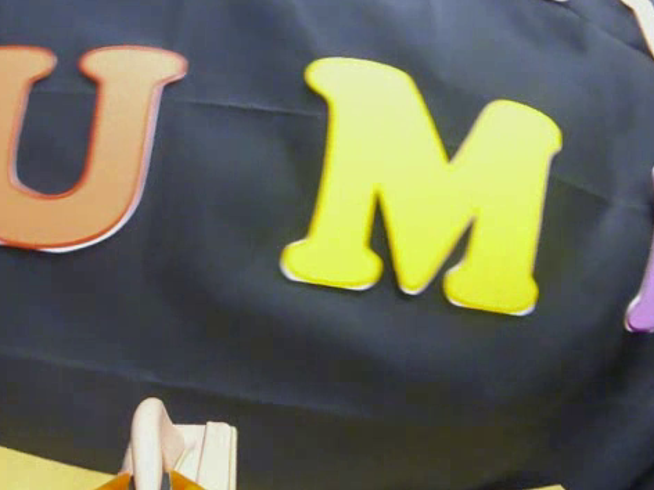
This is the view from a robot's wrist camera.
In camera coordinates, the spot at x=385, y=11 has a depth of 50.3 cm.
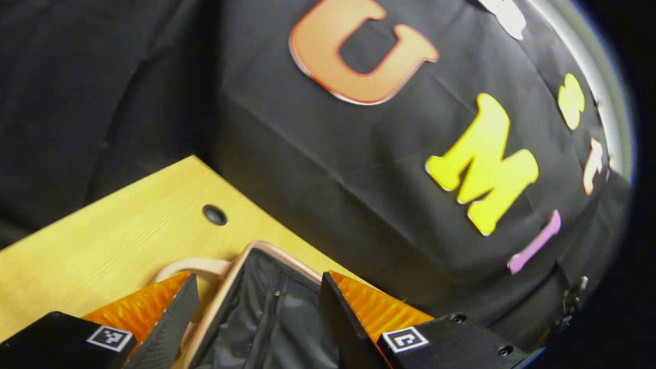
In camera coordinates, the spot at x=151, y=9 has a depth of 31.4 cm.
